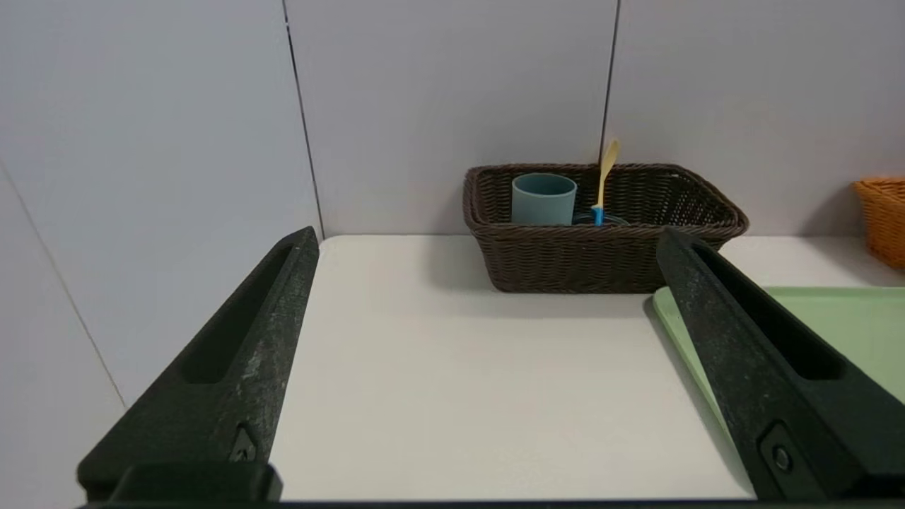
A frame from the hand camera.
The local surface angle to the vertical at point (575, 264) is 17 degrees.
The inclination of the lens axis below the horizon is 29 degrees.
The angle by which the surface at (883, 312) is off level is 1 degree.
